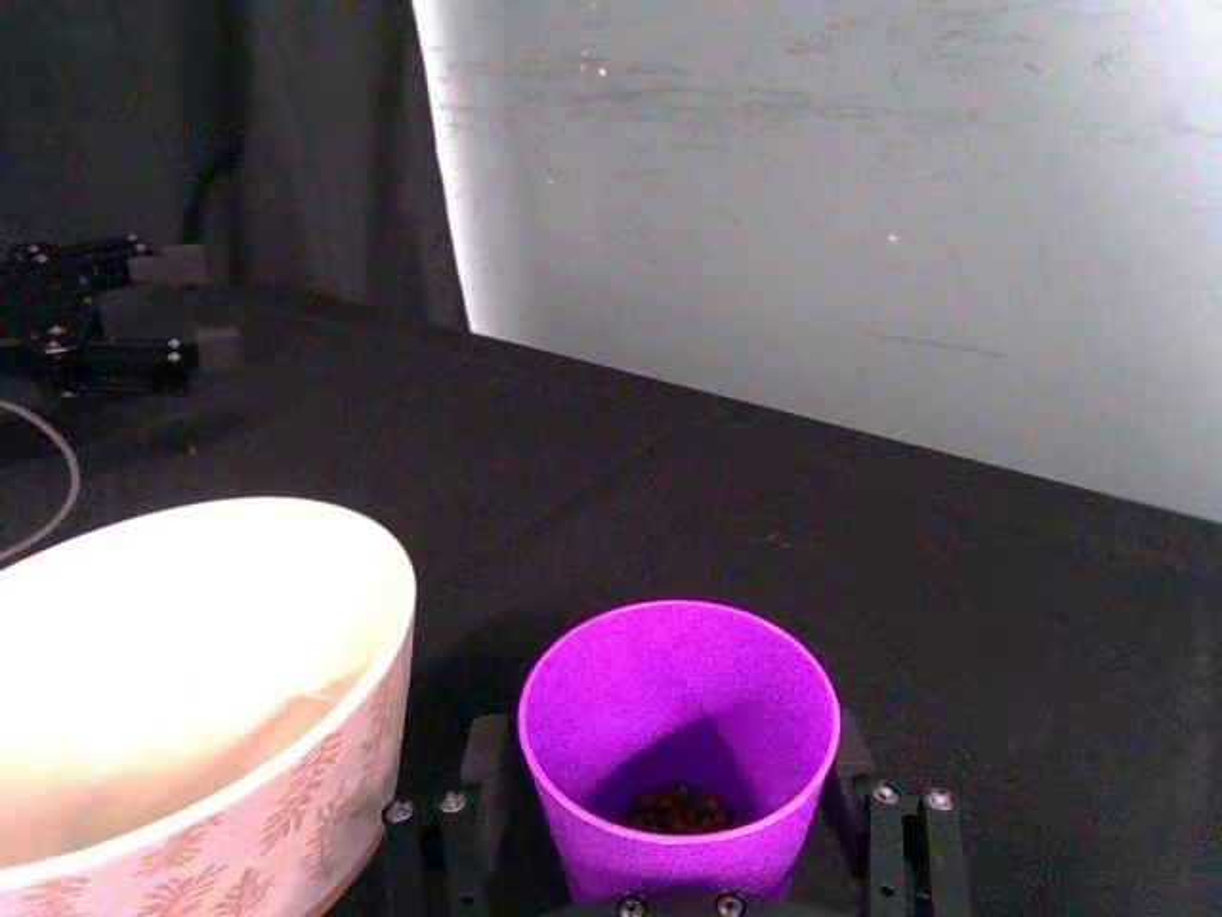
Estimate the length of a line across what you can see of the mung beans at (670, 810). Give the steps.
Physical size ≈ 2.1 cm
Opposite edges: (634, 810), (728, 810)
Apparent size = 728 - 634 = 94 px
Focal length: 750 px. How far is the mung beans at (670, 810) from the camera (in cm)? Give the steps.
Distance from the camera = focal length × physical size / apparent size = 750 × 2.1 / 94 = 16.8 cm
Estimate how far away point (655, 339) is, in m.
0.884
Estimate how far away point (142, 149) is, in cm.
73.4
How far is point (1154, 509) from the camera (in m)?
0.349
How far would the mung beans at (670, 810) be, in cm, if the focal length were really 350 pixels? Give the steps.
Distance from the camera = focal length × physical size / apparent size = 350 × 2.1 / 94 = 7.8 cm
